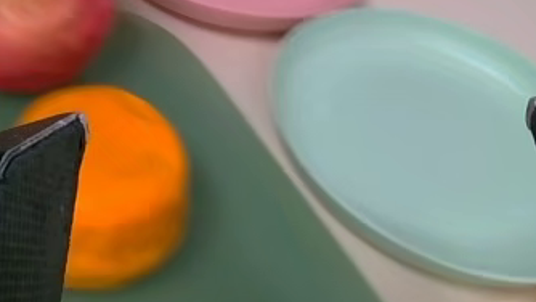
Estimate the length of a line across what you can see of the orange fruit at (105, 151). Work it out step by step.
Actual size ≈ 7.4 cm
Opposite edges: (86, 85), (142, 275)
Size in pixels = √((142 − 86)² + (275 − 85)²) = 198 px
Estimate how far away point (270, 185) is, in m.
0.299
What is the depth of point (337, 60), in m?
0.383
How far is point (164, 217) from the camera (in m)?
0.220
